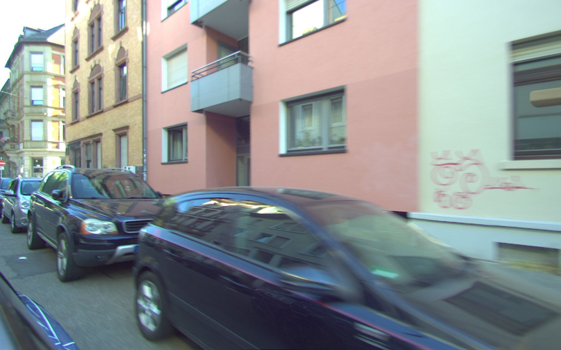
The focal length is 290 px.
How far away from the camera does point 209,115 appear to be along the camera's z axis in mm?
9474

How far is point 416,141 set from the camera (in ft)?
16.9

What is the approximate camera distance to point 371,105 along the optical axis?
5737 mm

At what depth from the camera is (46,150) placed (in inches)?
1179

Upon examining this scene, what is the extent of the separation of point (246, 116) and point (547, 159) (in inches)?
310

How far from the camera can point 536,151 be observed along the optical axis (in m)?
4.31

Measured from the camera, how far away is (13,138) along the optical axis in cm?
3582

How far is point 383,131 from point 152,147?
947 centimetres

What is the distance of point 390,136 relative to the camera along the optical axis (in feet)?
18.1

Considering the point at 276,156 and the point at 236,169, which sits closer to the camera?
the point at 276,156

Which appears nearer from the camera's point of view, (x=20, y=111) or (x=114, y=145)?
(x=114, y=145)

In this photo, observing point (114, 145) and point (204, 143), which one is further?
point (114, 145)

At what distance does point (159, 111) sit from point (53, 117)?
26.7 metres

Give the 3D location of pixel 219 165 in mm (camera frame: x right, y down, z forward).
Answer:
(-1902, -277, 9767)

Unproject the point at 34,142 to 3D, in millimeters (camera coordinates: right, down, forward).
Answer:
(-24917, -3137, 30035)

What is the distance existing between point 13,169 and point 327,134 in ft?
146

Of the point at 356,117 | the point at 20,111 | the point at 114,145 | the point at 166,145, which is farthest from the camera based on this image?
the point at 20,111

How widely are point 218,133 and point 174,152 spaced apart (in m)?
3.18

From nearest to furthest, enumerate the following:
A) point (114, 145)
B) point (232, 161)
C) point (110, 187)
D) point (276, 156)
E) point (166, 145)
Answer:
point (110, 187), point (276, 156), point (232, 161), point (166, 145), point (114, 145)

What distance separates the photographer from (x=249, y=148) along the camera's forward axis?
9892 millimetres

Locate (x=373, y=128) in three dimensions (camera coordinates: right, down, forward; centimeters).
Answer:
(193, -87, 576)

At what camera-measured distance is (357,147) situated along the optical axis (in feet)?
19.5

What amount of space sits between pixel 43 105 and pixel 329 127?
35.0 meters
